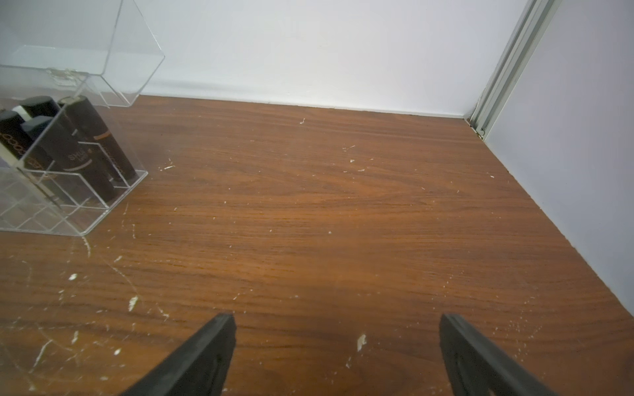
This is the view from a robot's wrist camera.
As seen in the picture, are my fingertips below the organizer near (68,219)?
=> Yes.
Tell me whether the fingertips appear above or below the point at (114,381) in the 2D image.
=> Above.
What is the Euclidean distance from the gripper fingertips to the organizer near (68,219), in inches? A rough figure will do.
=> Approximately 11 inches.
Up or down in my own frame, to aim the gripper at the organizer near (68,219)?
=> Down.
